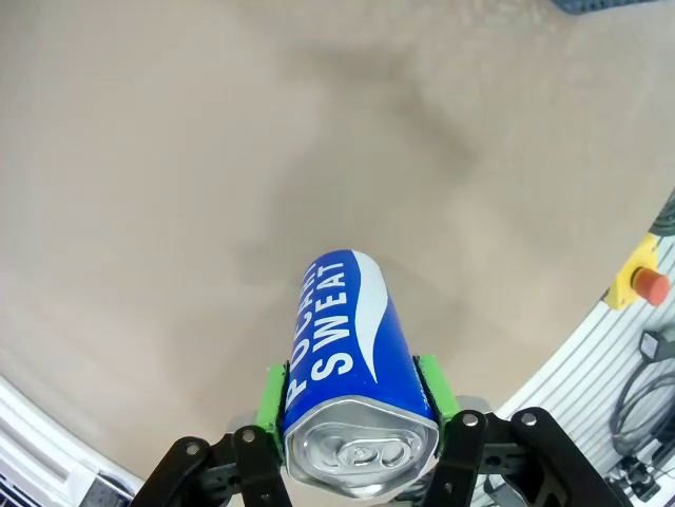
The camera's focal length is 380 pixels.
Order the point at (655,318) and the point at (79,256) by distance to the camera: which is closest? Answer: point at (79,256)
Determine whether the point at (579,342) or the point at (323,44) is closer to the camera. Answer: point at (323,44)
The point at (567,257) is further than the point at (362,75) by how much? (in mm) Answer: 45
